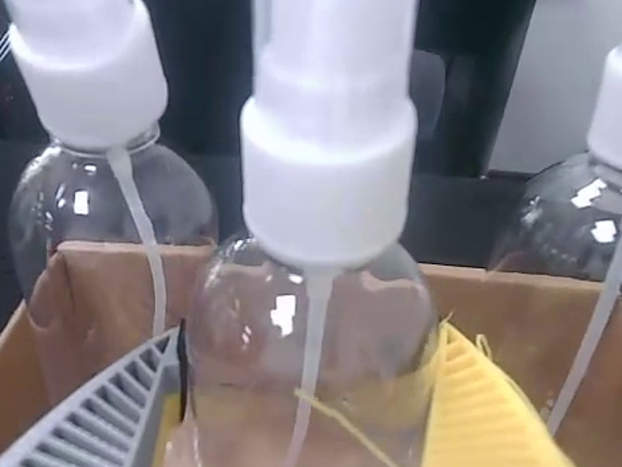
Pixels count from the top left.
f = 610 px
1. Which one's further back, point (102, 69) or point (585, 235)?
point (585, 235)
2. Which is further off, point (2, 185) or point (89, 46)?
point (2, 185)
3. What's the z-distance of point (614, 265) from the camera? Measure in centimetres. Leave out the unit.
11.8
